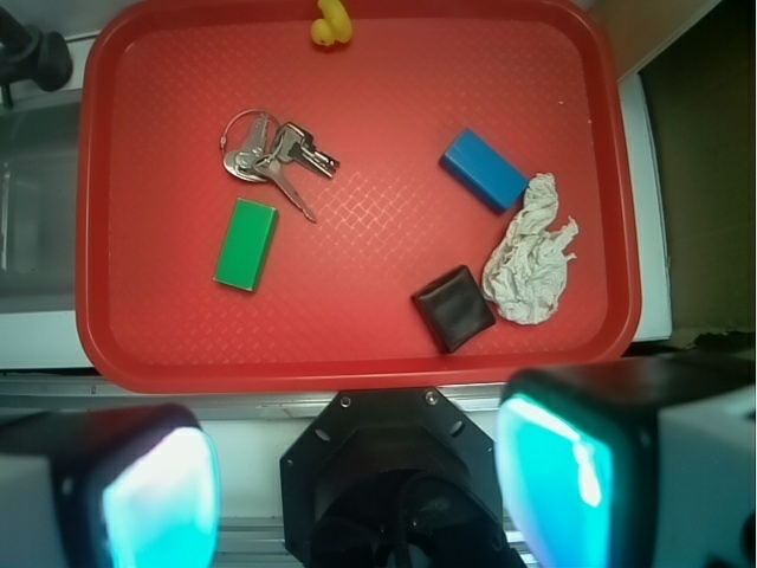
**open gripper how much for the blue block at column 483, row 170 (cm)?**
3.6 cm or so.

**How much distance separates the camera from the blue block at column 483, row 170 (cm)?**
The depth is 30.1 cm.

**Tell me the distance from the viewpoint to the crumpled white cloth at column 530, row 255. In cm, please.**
It's 30.1 cm away.

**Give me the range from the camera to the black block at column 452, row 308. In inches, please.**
11.4 in.

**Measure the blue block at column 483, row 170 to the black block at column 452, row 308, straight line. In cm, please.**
roughly 11.0 cm

